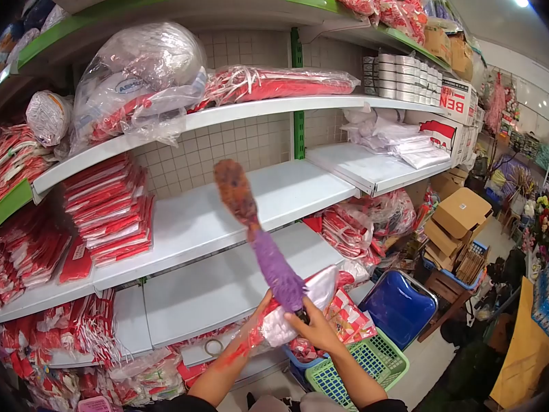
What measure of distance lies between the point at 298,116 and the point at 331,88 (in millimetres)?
301

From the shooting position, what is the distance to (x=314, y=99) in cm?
47.1

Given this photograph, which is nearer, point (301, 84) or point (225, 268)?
point (301, 84)

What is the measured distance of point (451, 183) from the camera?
4.138 ft

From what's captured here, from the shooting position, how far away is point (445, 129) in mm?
997

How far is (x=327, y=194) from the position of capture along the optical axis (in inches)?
26.27

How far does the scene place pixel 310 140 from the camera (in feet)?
3.25

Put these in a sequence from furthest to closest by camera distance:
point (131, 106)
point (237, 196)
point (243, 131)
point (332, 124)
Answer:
1. point (332, 124)
2. point (243, 131)
3. point (237, 196)
4. point (131, 106)

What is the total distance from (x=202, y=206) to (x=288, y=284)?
1.326ft

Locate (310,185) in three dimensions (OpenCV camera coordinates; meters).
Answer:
(0.122, -0.070, 0.708)

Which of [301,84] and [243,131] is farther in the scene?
[243,131]

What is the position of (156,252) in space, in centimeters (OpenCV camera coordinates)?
(-30.2, 11.9, 47.2)

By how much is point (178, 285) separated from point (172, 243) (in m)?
0.41

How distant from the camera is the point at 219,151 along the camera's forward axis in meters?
0.78

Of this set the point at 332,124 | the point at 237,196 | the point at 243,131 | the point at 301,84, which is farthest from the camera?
the point at 332,124

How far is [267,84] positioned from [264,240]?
0.34 meters

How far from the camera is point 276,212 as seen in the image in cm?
59.9

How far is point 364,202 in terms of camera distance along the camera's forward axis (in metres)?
1.09

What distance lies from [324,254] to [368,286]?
0.82 metres

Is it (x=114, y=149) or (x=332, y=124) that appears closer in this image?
(x=114, y=149)

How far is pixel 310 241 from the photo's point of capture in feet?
3.20

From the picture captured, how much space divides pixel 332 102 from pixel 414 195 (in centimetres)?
122.6

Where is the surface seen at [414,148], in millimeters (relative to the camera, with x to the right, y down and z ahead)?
(746, -307, 919)
